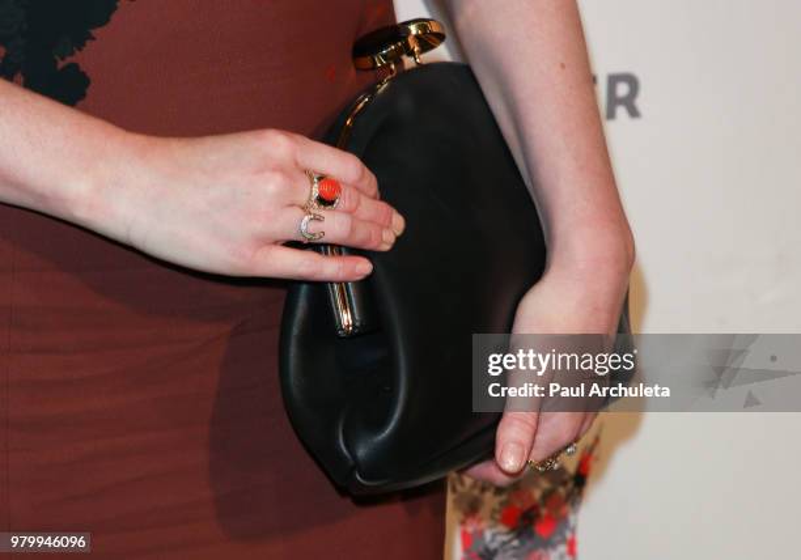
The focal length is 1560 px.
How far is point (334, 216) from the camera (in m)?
0.76
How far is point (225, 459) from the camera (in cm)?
83.3
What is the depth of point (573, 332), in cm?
83.7
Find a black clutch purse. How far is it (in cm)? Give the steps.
Location: (418, 287)
Endpoints: (374, 491), (441, 28)
Size in the image = sqrt((441 - 374)^2 + (491 - 28)^2) = 468 px
True size ≈ 24.5 cm
Distance = focal length * true size / size in the image = 1560 * 24.5 / 468 = 81.7 cm
